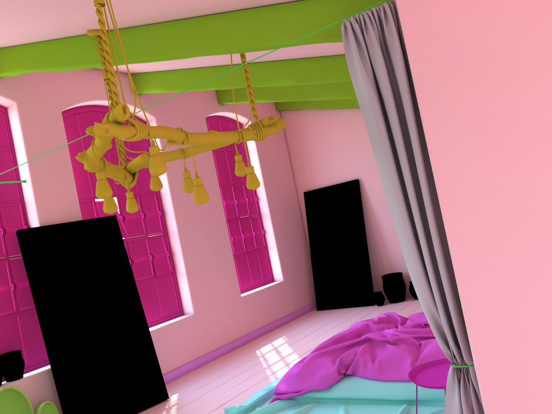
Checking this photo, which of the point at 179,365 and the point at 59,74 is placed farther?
the point at 179,365

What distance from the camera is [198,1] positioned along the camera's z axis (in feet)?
11.7

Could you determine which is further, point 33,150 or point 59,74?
point 59,74

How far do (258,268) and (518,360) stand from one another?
6762mm

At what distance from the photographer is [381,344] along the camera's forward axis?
16.3ft

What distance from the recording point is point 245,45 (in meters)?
3.76

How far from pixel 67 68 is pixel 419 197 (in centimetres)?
357

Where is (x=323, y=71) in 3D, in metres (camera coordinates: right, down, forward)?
(0.50, -1.44, 5.66)

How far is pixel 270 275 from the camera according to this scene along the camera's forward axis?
9.47 metres

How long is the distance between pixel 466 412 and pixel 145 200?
5445 millimetres

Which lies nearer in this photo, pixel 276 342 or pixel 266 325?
pixel 276 342

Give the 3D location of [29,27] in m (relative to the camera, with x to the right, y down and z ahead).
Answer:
(-2.07, -1.50, 4.46)

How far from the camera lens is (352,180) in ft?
31.3

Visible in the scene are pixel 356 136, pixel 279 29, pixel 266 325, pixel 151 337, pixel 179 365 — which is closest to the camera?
pixel 279 29

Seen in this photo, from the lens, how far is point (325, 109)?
9796mm

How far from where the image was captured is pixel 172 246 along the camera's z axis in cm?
758

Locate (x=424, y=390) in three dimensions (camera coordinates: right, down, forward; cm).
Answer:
(122, 151, 440)

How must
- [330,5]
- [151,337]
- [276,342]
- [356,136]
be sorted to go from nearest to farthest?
[330,5] < [151,337] < [276,342] < [356,136]

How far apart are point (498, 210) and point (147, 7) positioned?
8.82 ft

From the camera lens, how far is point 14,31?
4.61 metres

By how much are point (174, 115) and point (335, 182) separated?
337 centimetres

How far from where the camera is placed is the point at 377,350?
4920 millimetres

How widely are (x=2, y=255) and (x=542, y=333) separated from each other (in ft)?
16.9
